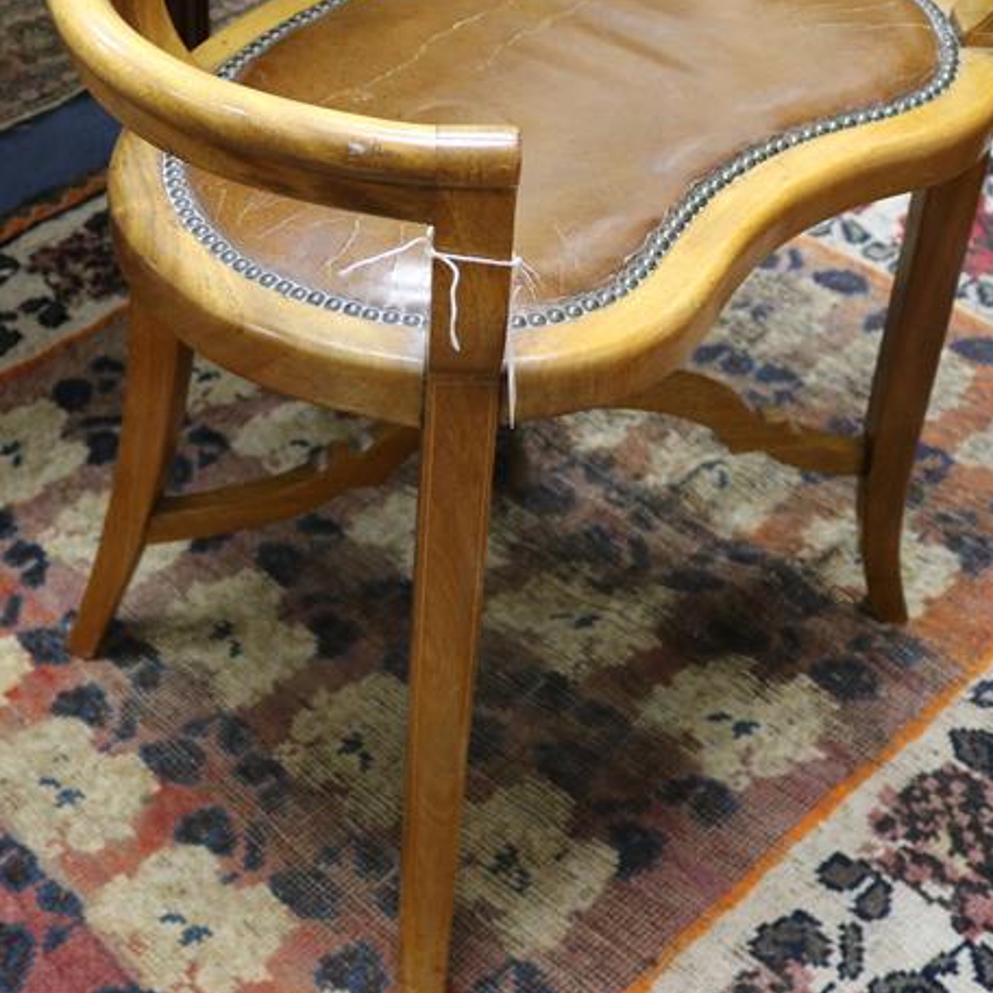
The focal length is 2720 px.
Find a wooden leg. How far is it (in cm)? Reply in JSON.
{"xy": [443, 684], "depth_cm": 169.3}
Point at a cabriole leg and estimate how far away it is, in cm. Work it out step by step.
Pixel: (911, 377)
Opposite edges: (867, 608), (950, 181)
Span in the image = √((950 − 867)² + (608 − 181)²) = 435 px
Physical span ≈ 32.2 cm
Distance from the camera = focal length × physical span ÷ span in the image = 2720 × 32.2 ÷ 435 = 201.3 cm
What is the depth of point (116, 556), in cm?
200.0
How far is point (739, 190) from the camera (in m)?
1.733
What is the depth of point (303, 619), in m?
2.120
